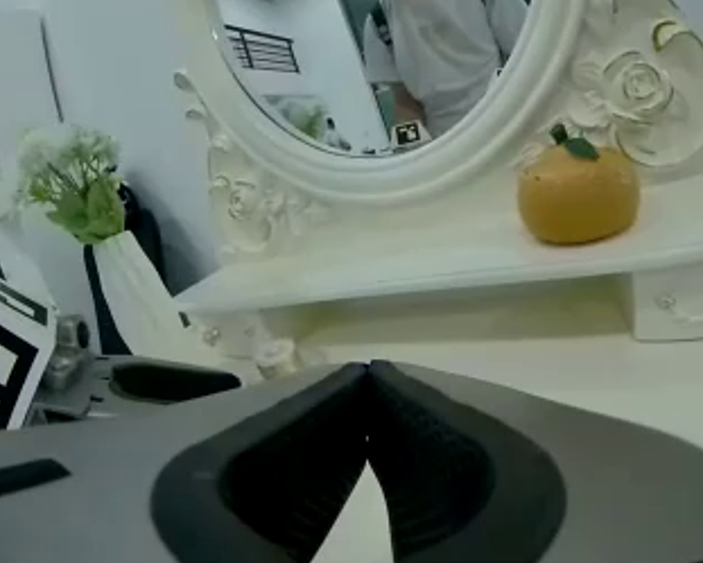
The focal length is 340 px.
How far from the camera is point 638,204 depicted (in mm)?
206

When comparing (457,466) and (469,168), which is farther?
(469,168)

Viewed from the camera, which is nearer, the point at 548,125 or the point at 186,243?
the point at 548,125

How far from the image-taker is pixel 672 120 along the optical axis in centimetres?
20.7

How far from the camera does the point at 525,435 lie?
74 mm

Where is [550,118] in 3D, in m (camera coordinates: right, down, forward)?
(0.189, -0.146, 0.264)

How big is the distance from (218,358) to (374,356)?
9.08 inches

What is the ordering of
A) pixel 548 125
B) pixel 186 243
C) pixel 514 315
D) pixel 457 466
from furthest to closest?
pixel 186 243
pixel 514 315
pixel 548 125
pixel 457 466

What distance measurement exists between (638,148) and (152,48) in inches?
33.70

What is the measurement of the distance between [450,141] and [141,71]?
729mm

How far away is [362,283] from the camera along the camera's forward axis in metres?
0.326

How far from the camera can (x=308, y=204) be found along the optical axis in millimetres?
442

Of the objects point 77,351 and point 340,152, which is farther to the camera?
point 340,152

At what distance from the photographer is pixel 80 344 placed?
0.660ft

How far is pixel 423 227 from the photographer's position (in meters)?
0.377

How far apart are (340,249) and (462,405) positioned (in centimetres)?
36.7

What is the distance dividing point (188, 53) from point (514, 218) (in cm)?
49.5

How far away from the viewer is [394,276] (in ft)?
1.027

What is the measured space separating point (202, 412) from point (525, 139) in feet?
1.079

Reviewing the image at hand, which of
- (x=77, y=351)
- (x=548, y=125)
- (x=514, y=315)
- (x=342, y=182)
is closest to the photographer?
(x=77, y=351)

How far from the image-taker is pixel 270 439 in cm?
7.9

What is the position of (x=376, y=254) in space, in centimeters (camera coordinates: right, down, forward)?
(2.8, -3.0, 38.7)

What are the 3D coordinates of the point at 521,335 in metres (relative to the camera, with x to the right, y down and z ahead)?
(0.158, 0.057, 0.308)
